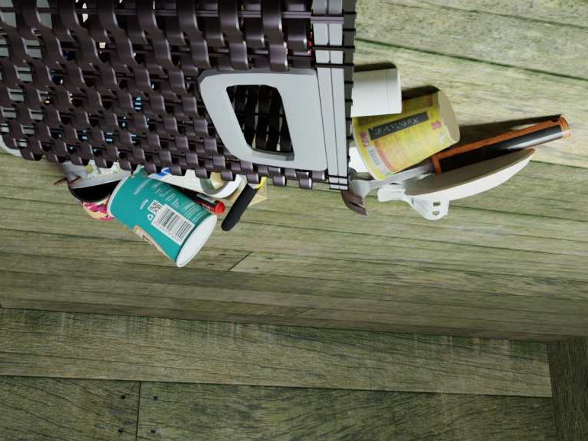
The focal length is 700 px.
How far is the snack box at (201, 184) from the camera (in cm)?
110.0
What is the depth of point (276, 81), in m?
0.668
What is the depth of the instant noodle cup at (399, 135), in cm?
89.5
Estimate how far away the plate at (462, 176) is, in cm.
100.0
